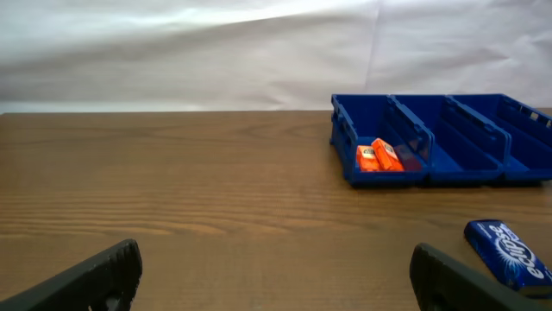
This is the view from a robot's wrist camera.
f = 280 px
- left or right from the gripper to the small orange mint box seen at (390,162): Right.
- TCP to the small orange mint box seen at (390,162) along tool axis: 28cm.
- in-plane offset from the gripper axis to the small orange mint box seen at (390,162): Right: 15cm, then down: 11cm.
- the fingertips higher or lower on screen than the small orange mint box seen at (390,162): Lower.
